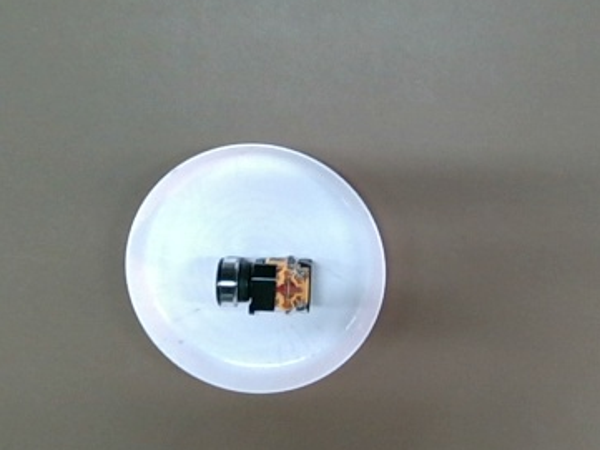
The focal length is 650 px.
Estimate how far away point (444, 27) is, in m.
0.434
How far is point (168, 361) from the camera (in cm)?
49.7
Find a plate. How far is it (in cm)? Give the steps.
Position in the image: (246, 200)
Edges: (127, 269), (384, 269)
Apparent size = 384 - 127 = 257 px
Real size ≈ 18.4 cm
Distance from the camera = focal length * real size / apparent size = 650 * 18.4 / 257 = 46.5 cm
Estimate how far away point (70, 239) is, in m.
0.472
